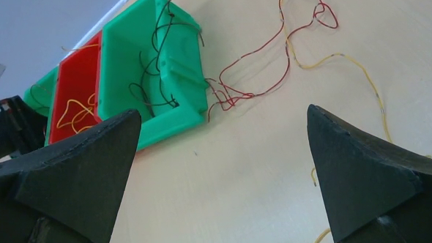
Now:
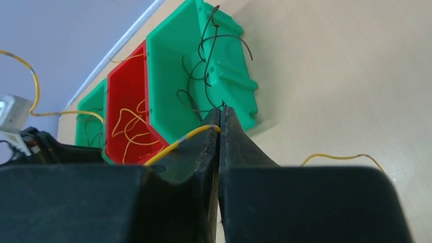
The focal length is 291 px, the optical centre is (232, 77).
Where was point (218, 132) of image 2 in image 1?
on the gripper
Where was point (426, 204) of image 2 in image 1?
hidden
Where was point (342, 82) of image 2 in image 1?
[289, 69]
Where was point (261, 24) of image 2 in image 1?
[217, 22]
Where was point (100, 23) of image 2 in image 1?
[52, 21]
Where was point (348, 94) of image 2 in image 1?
[294, 80]
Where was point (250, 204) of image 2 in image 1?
on the gripper
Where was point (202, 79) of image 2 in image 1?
[157, 75]
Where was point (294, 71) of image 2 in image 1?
[246, 62]
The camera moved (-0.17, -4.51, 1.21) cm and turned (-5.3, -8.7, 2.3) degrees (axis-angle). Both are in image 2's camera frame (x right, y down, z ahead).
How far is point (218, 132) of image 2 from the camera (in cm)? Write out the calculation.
In image 1: it moves with the camera, so can't triangulate
Depth ≈ 10.7 cm
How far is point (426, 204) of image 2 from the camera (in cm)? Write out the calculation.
In image 1: hidden, so can't triangulate
Depth ≈ 21.6 cm
